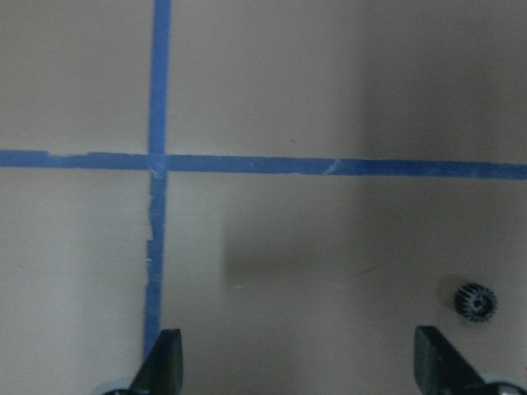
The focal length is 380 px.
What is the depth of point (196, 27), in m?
0.221
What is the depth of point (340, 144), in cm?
22.8
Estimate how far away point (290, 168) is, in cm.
22.7
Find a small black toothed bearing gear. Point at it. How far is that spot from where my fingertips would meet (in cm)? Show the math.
Where the fingertips would meet: pixel (295, 335), depth ≈ 16.0 cm
Small black toothed bearing gear: pixel (476, 302), depth ≈ 23.1 cm
Ahead = object depth − fingertip depth = 23.1 − 16.0 = 7.1 cm
Right of the fingertips ≈ 11.5 cm
Down from the fingertips ≈ 0.5 cm
Distance = √(ahead² + right² + down²) = √(7.1² + 11.5² + 0.5²) = 13.5 cm
